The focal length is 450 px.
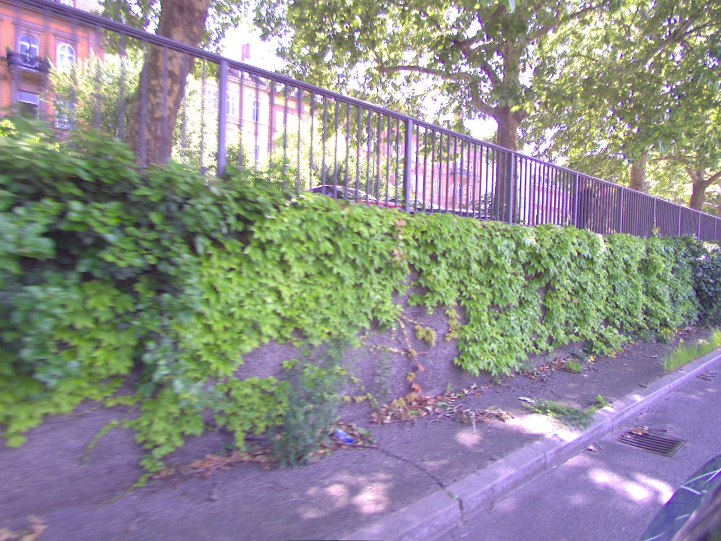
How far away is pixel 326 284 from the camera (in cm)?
354

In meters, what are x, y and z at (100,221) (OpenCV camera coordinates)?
(-1.41, -0.26, 2.34)

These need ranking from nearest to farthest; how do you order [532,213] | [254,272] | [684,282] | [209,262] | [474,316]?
[209,262] → [254,272] → [474,316] → [532,213] → [684,282]

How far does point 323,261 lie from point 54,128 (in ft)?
6.32

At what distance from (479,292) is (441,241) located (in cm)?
93

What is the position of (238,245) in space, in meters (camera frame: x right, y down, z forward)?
(-0.86, -0.17, 3.08)

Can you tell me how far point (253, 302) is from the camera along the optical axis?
306 cm

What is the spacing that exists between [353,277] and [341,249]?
0.30 meters

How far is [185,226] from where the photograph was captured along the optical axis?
240cm

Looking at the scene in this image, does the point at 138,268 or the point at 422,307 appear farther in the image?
the point at 422,307

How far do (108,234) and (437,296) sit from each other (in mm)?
3018

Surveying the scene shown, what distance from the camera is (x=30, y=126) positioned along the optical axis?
2.34m

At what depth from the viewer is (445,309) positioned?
469 cm

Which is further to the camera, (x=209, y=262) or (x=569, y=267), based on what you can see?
(x=569, y=267)

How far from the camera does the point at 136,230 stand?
7.72 feet

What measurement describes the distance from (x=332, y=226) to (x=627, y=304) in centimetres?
637

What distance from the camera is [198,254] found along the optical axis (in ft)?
9.22

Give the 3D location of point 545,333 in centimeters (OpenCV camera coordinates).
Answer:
(246, 80, 611)

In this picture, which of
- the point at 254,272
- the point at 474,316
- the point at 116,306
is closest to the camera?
the point at 116,306

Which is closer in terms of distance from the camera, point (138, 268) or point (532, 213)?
point (138, 268)

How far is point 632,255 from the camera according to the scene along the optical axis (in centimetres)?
773

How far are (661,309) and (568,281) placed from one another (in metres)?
3.73

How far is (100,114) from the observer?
8.47 ft
